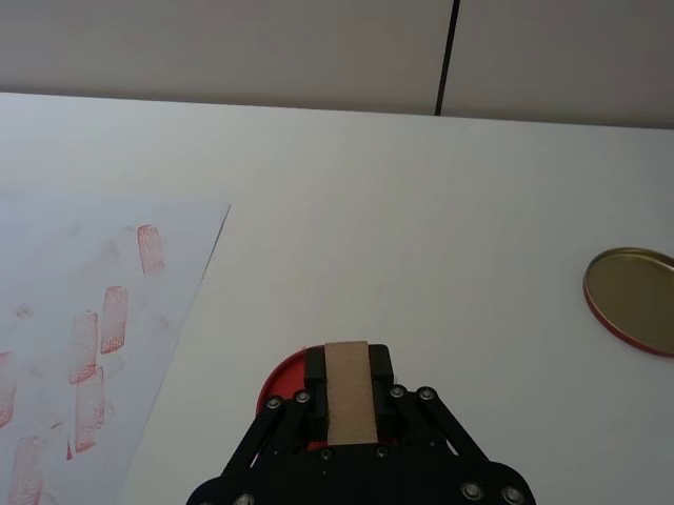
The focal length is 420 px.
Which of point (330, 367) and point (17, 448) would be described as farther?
point (17, 448)

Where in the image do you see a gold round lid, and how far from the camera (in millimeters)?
[634,299], 224 millimeters

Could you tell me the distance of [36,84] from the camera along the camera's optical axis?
14.57 inches

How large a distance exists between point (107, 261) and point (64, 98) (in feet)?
0.685

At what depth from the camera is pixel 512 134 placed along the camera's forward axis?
315 millimetres

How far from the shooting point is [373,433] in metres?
0.146

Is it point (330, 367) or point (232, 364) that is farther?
point (232, 364)

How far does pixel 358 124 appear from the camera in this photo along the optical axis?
0.328 meters

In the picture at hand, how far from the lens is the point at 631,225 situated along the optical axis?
261 millimetres

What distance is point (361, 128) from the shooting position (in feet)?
1.064

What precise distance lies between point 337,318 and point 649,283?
0.176 metres

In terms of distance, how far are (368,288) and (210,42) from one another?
231 mm

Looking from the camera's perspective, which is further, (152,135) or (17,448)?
(152,135)

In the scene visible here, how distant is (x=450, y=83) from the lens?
31.7 centimetres

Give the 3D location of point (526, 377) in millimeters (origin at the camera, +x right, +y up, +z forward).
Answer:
(94, -61, 203)

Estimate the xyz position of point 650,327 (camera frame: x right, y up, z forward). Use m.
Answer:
(0.164, -0.039, 0.214)

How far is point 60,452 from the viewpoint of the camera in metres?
0.187

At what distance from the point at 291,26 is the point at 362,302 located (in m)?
0.210

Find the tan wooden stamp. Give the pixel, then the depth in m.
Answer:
[348, 391], 0.153 m
